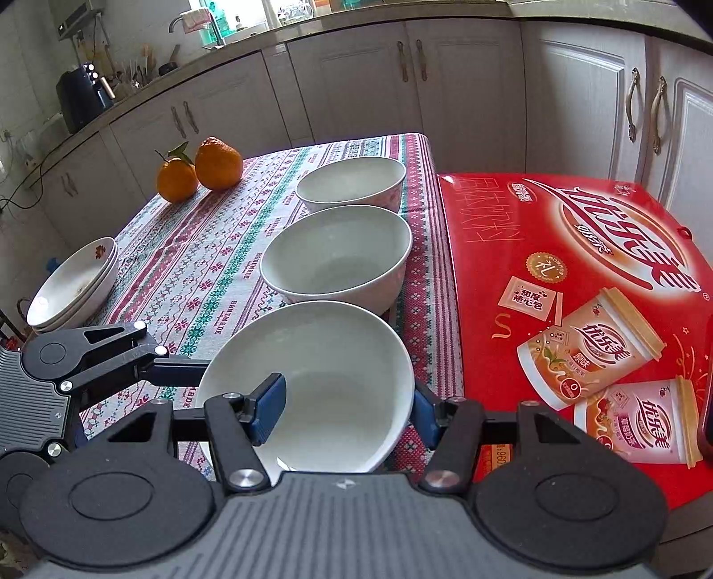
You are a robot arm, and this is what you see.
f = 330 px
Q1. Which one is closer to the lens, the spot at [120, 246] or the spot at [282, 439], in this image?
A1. the spot at [282, 439]

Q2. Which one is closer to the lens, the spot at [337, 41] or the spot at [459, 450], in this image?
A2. the spot at [459, 450]

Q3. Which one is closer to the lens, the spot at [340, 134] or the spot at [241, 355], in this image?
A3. the spot at [241, 355]

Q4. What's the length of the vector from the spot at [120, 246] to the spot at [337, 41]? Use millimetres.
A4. 870 mm

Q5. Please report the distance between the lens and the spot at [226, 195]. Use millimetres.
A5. 494 mm

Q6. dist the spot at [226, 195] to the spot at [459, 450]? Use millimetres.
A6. 525 mm

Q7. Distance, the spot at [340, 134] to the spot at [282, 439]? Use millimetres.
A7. 1111 mm

